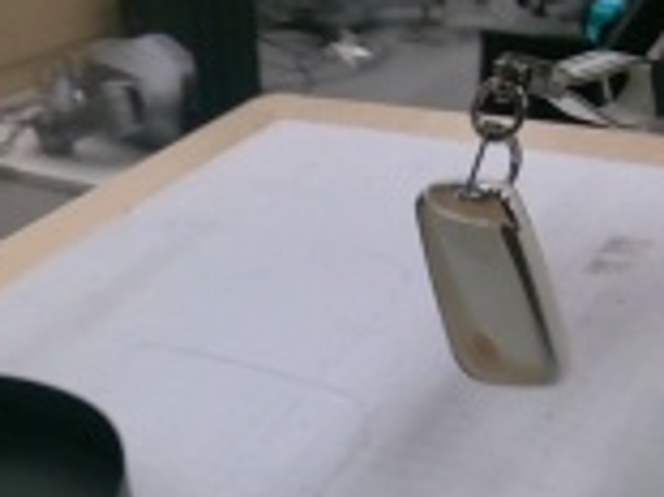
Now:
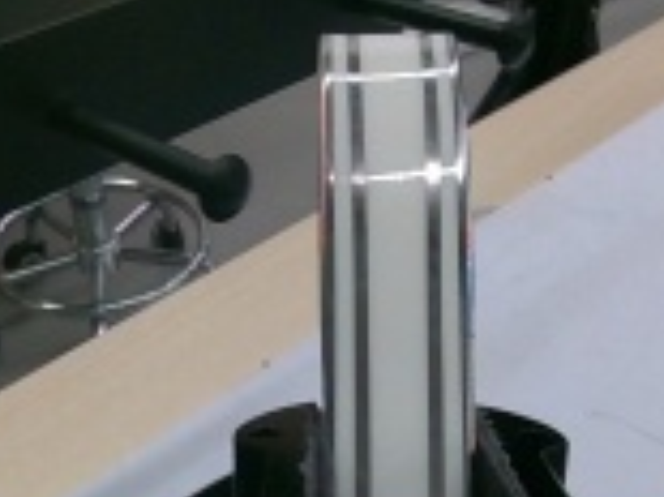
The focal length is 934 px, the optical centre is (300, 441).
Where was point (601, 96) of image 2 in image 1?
[188, 159]
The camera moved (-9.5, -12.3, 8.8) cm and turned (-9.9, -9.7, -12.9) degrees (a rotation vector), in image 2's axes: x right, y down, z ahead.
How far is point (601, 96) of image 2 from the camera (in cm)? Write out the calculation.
Match in image 1: (188, 159)
Lens distortion: small
Without the rotation = (188, 159) rotated by (9.9, 9.7, 12.9) degrees = (433, -29)
Parallax in x = 433 - 601 = -168 px
Pixels from centre = 433 - 300 = 133 px
Depth = (focal length × move right - pixels from centre × move ahead) / parallax = (934 × (-9.5) - 133 × 8.8) / (-168) = (-8873 - 1170.4) / (-168) = -10043.4 / (-168) = 59.8 cm
